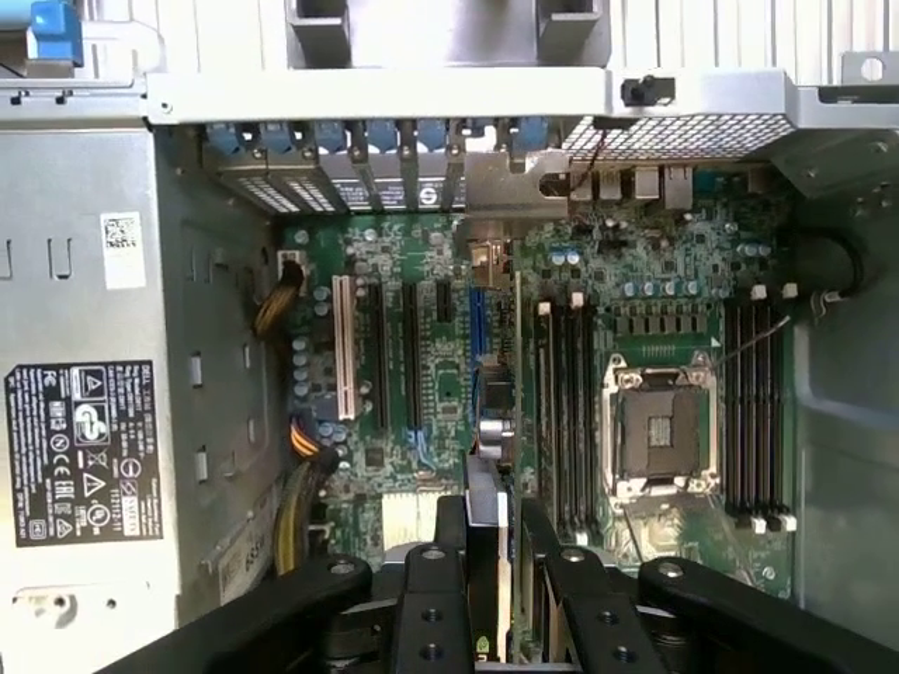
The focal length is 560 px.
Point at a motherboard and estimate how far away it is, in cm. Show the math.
Location: (648, 452)
Edge pixels: (293, 388), (790, 382)
Apparent size = sqrt((790 - 293)^2 + (388 - 382)^2) = 497 px
Real size ≈ 31.6 cm
Depth = focal length * real size / apparent size = 560 * 31.6 / 497 = 35.6 cm
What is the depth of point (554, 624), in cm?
9.5
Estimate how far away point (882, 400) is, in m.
0.291
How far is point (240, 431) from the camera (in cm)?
26.9
